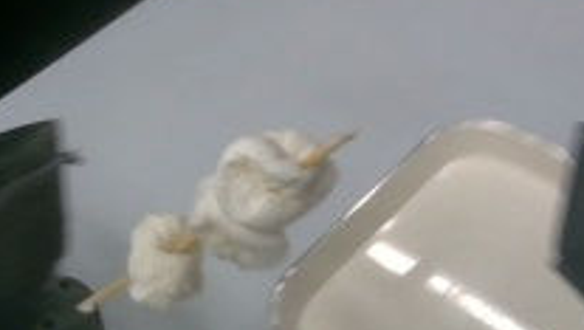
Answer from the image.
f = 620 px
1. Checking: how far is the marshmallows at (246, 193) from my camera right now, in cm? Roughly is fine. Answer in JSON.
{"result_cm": 14}
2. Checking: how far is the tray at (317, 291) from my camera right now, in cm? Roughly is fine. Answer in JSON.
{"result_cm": 29}
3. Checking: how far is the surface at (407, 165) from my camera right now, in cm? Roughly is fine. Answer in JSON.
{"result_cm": 31}
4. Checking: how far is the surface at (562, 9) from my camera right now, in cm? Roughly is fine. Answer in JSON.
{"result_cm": 37}
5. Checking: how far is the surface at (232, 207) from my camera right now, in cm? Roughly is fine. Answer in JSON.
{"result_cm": 14}
